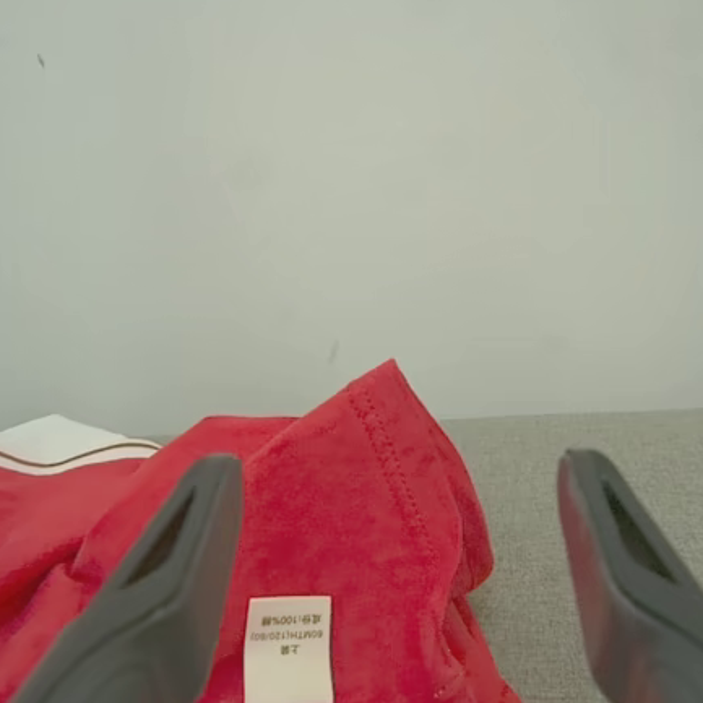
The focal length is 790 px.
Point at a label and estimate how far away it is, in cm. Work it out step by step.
Pixel: (286, 619)
Endpoints: (243, 654), (331, 652)
Size in pixels = sqrt((331 - 243)**2 + (654 - 652)**2) = 88 px
Actual size ~ 2.6 cm
Depth = focal length * actual size / size in pixels = 790 * 2.6 / 88 = 23.3 cm
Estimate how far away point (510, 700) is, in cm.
24.4
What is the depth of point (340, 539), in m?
0.241
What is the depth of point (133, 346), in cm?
65.9
